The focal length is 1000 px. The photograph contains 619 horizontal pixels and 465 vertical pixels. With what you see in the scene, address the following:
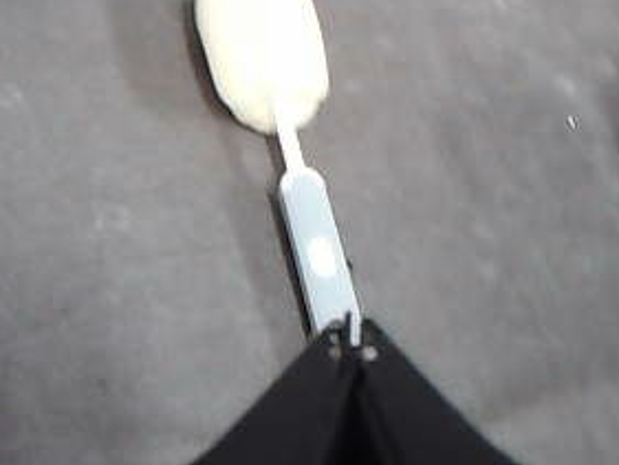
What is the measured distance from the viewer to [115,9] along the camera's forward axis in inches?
18.30

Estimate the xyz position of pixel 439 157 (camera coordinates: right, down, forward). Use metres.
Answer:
(0.062, -0.035, 0.469)

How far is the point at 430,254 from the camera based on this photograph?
1.424 feet

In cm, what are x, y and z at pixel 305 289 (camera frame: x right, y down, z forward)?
(-0.2, 2.2, 39.2)

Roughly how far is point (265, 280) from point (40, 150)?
105 mm

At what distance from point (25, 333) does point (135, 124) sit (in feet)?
0.356

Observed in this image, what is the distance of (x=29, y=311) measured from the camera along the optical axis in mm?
368

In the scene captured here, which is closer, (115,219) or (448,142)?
(115,219)

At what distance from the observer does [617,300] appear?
449 millimetres

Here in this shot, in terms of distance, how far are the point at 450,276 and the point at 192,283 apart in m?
0.113

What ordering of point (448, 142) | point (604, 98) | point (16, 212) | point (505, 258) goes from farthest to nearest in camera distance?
point (604, 98) → point (448, 142) → point (505, 258) → point (16, 212)

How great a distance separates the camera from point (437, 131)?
48.0cm

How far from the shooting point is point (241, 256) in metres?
0.406

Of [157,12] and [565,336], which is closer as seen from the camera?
[565,336]

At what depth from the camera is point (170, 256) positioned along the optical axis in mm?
397

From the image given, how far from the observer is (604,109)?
52.4cm

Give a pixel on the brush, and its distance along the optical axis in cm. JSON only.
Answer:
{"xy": [276, 95], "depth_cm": 42.4}

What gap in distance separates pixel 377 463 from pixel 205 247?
12.09 inches
